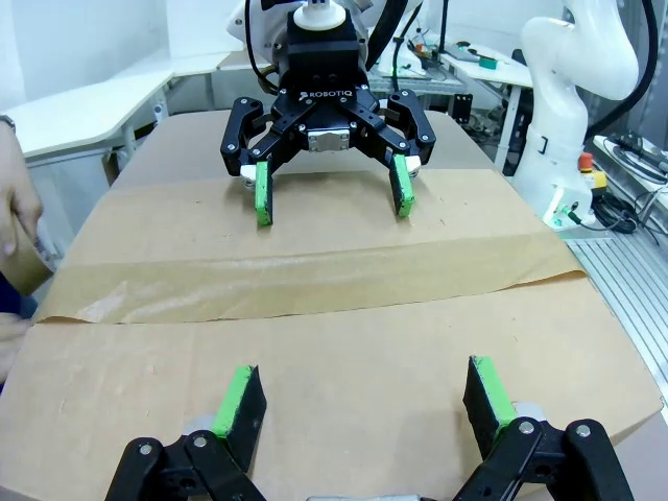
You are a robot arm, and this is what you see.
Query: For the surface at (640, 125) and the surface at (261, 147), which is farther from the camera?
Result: surface at (640, 125)
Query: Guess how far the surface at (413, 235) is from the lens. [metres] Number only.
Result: 0.245
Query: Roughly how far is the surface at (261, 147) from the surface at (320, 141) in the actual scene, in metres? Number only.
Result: 0.044
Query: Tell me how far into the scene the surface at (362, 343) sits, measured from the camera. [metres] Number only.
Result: 0.171
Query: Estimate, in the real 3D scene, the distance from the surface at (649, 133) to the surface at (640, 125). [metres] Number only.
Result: 0.139
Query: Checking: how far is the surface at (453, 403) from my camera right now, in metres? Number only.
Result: 0.146
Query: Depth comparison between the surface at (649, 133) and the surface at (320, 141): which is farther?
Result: surface at (649, 133)
